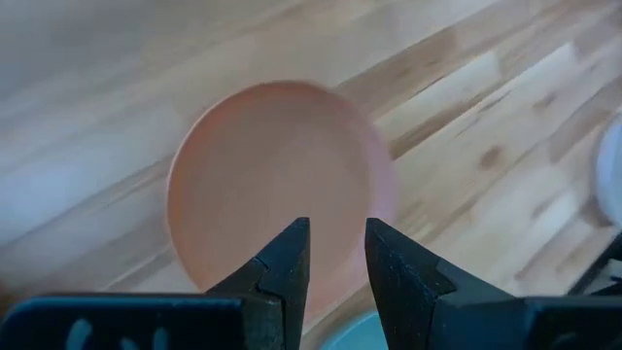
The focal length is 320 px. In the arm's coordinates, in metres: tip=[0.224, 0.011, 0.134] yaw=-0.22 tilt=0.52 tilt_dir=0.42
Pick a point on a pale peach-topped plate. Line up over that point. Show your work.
Pale peach-topped plate: pixel (284, 159)
Spot straight below the gripper: (245, 194)
Offset right in the picture ≈ 0.032 m
Offset up in the picture ≈ 0.027 m
Picture right, in the arm's axes = (cos(yaw), sin(yaw)) = (cos(-0.22), sin(-0.22)) = (0.976, -0.218)
Picture up, in the arm's axes = (-sin(yaw), cos(yaw)) = (0.218, 0.976)
Move = offset right × picture right + offset up × picture up = 0.032 × (0.976, -0.218) + 0.027 × (0.218, 0.976) = (0.037, 0.019) m
Goal = tip + move = (0.224, 0.011) + (0.037, 0.019) = (0.261, 0.030) m
Distance to move = √(0.037² + 0.019²) = 0.042 m
Lined up already (within 0.02 m)? 0.042 ≥ 0.02, so no
